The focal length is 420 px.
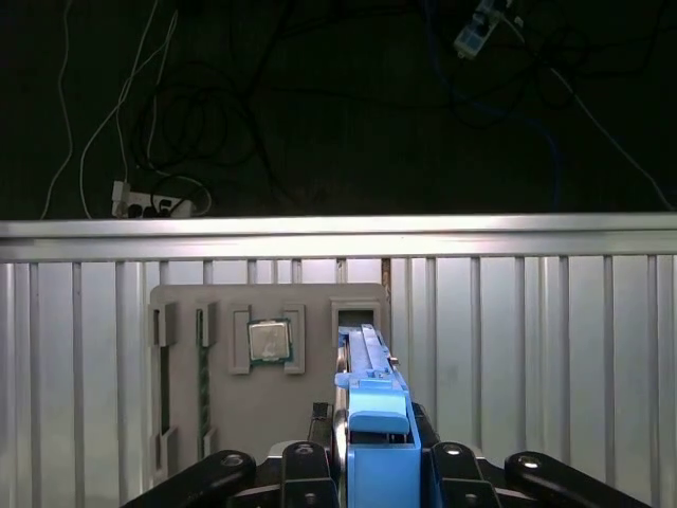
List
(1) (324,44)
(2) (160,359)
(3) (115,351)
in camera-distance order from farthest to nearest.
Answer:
(1) (324,44)
(3) (115,351)
(2) (160,359)

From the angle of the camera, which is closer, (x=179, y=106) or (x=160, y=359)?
(x=160, y=359)

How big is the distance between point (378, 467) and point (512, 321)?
301mm

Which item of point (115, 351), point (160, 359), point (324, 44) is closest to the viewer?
point (160, 359)

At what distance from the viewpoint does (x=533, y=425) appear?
0.375 meters

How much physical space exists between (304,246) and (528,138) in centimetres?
109.0

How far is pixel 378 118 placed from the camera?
4.018 feet

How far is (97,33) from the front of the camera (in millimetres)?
1239

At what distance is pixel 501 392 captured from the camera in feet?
1.230

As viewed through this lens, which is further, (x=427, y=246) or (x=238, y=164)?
(x=238, y=164)

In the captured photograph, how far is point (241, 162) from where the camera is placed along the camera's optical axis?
1.225 metres

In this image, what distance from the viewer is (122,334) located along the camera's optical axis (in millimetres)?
377

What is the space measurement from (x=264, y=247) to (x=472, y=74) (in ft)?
3.609

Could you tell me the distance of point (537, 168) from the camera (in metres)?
1.226

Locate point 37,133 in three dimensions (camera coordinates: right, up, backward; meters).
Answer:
(-0.902, 0.377, -1.239)

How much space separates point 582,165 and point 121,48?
1416 mm

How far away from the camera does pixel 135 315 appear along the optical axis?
14.83 inches

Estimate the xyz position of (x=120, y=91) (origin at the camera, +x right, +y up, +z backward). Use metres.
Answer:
(-0.651, 0.501, -1.234)

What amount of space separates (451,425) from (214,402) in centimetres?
21.3

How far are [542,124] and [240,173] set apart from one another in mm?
899

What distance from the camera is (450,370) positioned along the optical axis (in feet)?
1.231

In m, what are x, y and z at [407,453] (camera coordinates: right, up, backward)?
(0.019, -0.052, -0.113)

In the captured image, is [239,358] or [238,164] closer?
[239,358]
